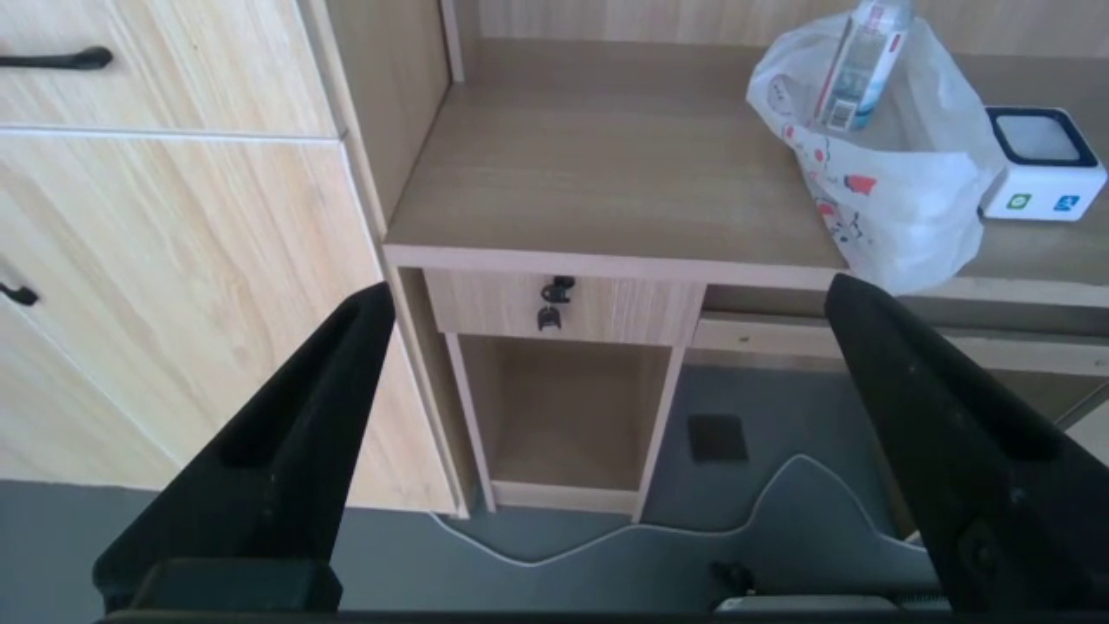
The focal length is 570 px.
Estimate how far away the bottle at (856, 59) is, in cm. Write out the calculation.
True size: about 5.1 cm
Endpoints: (837, 52), (889, 72)
Size in pixels = sqrt((889 - 837)^2 + (72 - 52)^2) = 56 px
Depth = focal length * true size / size in pixels = 570 * 5.1 / 56 = 51.9 cm
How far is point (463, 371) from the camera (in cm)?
68.8
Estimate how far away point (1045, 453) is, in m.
0.082
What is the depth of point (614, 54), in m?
0.748
